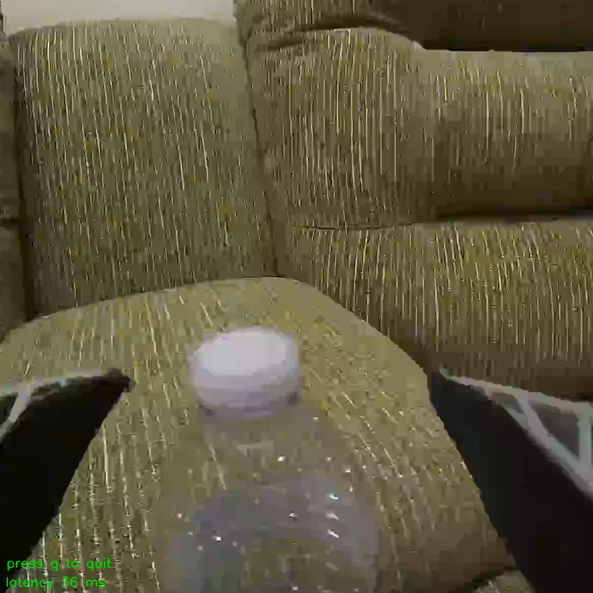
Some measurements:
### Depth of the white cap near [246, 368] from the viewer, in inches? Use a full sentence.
Seen from the camera, the white cap near [246, 368] lies at a depth of 4.7 inches.

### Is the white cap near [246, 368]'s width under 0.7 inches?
No

